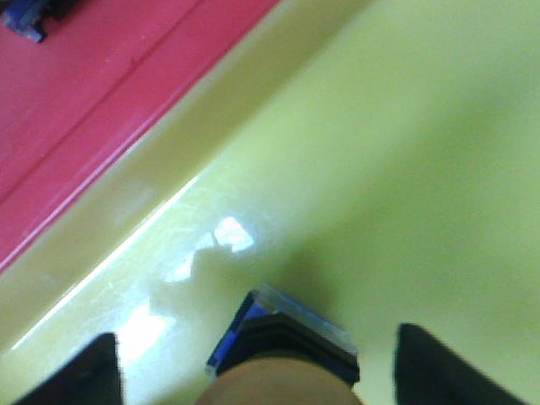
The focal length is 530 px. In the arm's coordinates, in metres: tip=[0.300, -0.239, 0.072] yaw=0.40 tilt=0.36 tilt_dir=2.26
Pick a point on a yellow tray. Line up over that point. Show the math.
Yellow tray: at (388, 158)
Going straight down, the gripper lands at: (284, 318)
Error right in the image: about 0.033 m
Error up in the image: about 0.051 m
Image right, in the arm's axes = (cos(yaw), sin(yaw)) = (cos(0.40), sin(0.40)) = (0.921, 0.389)
Image up, in the arm's axes = (-sin(yaw), cos(yaw)) = (-0.389, 0.921)
Move = error right * image right + error up * image up = 0.033 * (0.921, 0.389) + 0.051 * (-0.389, 0.921) = (0.011, 0.060) m
Goal = tip + move = (0.300, -0.239) + (0.011, 0.060) = (0.311, -0.179) m
Distance to move = sqrt(0.011^2 + 0.060^2) = 0.061 m
Lined up before moving (within 0.02 m)? 0.061 >= 0.02, so no
